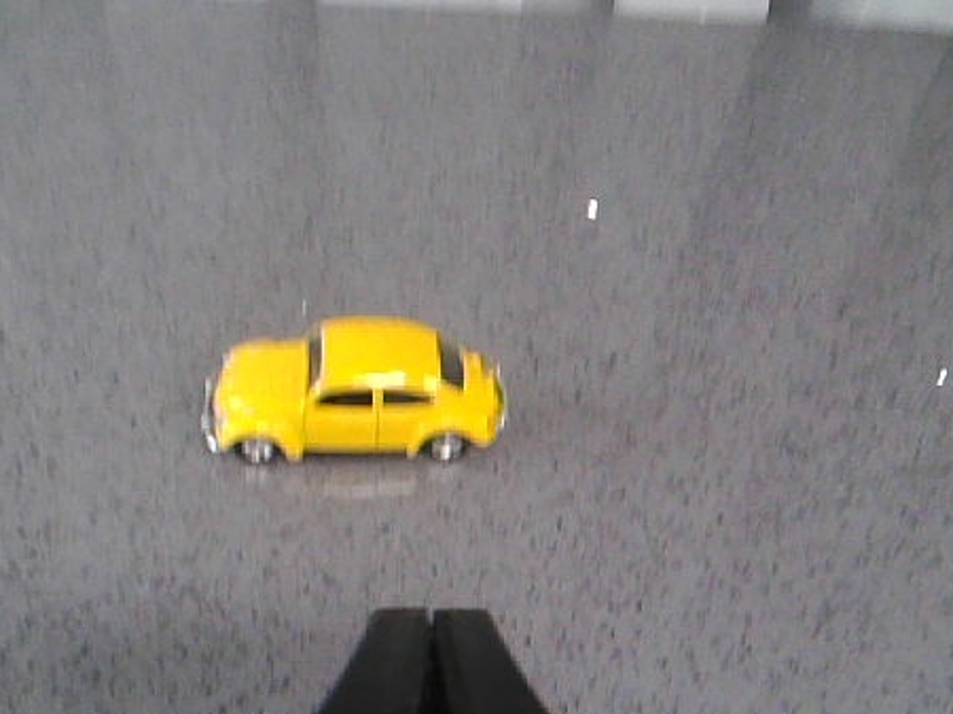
What's the grasp width for the yellow beetle in centimetres? Tell me briefly.

Approximately 5.0 centimetres.

What's the depth of the yellow beetle in this frame in centimetres? Tell me briefly.

I'd say 36.7 centimetres.

Tell me the actual length of the yellow beetle. Answer in centimetres. Tell me briefly.

I'd say 10.9 centimetres.

